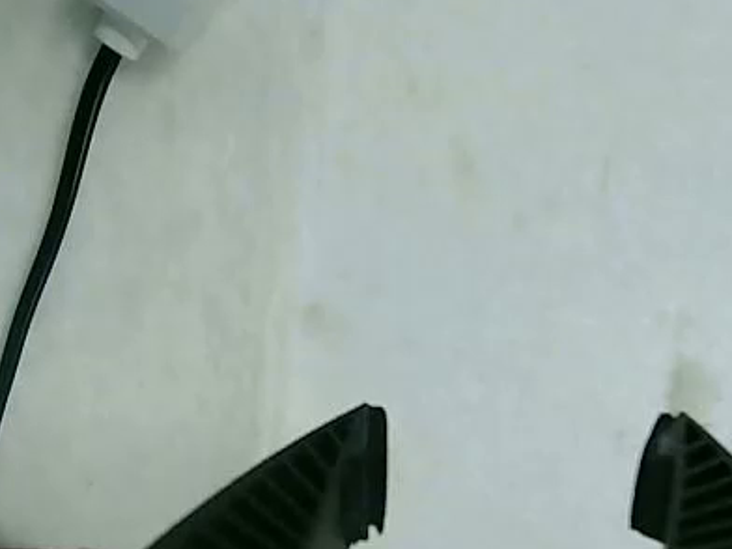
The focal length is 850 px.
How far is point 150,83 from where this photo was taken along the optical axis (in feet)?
0.75

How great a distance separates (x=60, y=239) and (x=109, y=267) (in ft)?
0.05

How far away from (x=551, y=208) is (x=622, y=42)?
4.8 centimetres

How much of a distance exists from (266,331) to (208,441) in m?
0.04

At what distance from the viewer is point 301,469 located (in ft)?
0.38

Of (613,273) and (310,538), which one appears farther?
(613,273)

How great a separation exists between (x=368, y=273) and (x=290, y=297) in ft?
0.08

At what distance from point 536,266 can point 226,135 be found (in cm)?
9.5

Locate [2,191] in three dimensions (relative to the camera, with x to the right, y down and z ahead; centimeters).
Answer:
(-9.6, -2.2, 23.3)

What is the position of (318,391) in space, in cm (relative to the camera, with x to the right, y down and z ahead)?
(-1.4, 3.5, 25.2)

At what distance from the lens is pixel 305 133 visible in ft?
0.77

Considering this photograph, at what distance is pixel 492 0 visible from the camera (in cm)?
22.8

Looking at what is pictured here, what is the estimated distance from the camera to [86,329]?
0.799ft

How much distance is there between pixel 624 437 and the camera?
10.25 inches

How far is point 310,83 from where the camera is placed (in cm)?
23.0

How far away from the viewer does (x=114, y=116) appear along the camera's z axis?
0.754 ft

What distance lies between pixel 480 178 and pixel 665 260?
61 millimetres

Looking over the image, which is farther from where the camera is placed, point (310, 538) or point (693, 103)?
point (693, 103)

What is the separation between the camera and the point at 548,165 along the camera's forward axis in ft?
0.78

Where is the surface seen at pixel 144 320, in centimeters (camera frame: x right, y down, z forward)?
(-6.3, 1.3, 24.4)
